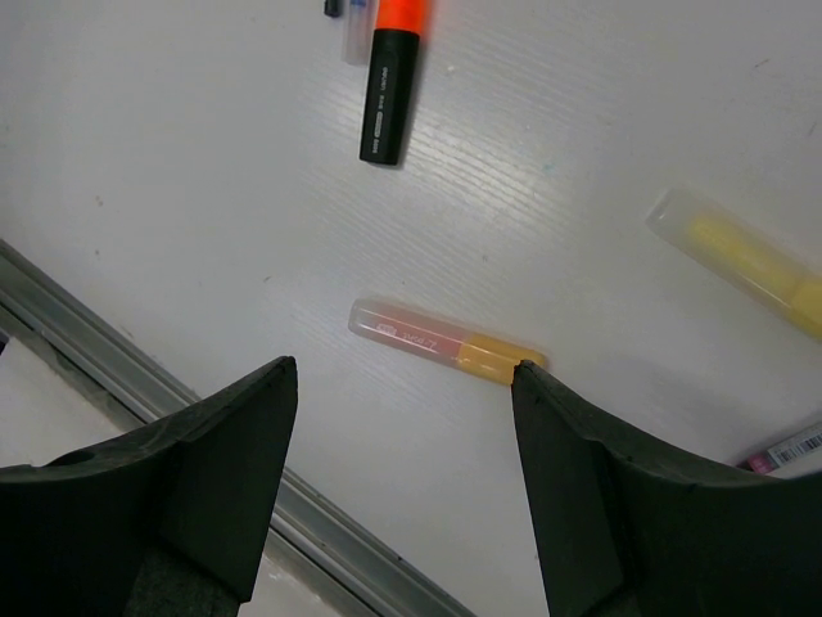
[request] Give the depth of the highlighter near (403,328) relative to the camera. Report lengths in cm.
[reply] About 30.0 cm
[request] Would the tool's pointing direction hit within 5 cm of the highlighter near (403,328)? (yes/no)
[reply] No
